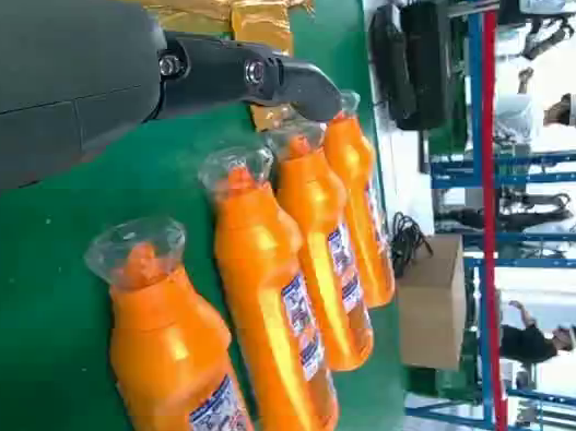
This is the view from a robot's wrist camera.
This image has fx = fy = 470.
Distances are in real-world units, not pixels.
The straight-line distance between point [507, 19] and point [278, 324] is 134.0 in.
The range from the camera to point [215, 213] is 15.8 in.
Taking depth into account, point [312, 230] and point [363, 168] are 5.7 in apart.
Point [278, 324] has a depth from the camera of 15.3 in.
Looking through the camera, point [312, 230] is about 18.0 in away.
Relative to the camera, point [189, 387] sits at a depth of 10.5 in.
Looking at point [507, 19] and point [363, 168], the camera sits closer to point [363, 168].
